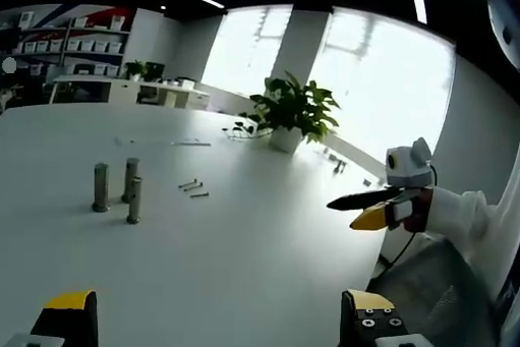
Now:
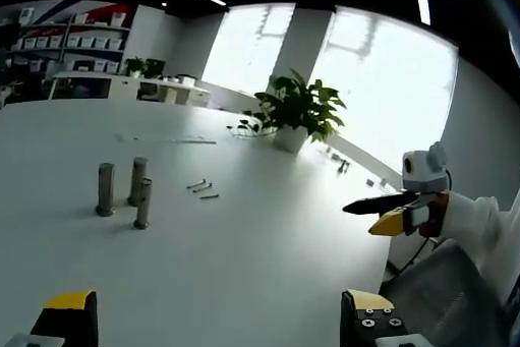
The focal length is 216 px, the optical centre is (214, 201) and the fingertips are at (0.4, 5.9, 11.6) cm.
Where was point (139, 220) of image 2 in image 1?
[131, 215]
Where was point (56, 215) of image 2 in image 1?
[55, 212]
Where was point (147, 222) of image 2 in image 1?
[138, 217]
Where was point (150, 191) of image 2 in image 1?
[140, 188]
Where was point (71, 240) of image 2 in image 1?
[69, 234]
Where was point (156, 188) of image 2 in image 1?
[145, 185]
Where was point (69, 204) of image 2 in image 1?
[67, 203]
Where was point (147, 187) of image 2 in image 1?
[137, 185]
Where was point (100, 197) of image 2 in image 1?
[95, 195]
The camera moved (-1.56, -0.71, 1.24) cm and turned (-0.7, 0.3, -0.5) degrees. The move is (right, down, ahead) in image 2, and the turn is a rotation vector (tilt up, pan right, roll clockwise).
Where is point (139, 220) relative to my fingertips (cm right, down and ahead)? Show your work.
Match in image 1: (131, 215)
Lens distortion: small
Corrected for the turn = (131, 215) rotated by (0.7, -0.3, 0.5) degrees = (130, 212)
Parallax in x = 130 - 139 = -9 px, too small to triangulate
Depth by eye ≈ 24.6 cm
Right of the camera ≈ -8.9 cm
Down from the camera ≈ 2.3 cm
Offset = (right, down, depth) - fingertips = (-8.9, 2.3, 24.6) - (0.4, 5.9, 11.6) = (-9.3, -3.6, 13.0) cm
Between the fingers? no
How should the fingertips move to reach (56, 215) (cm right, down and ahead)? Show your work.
Match in image 1: (55, 212)
Lens distortion: too large to triangulate
Depth by eye ≈ 21.6 cm
Right of the camera ≈ -19.7 cm
Down from the camera ≈ 1.7 cm
Offset = (right, down, depth) - fingertips = (-19.7, 1.7, 21.6) - (0.4, 5.9, 11.6) = (-20.1, -4.2, 10.0) cm
Between the fingers? no
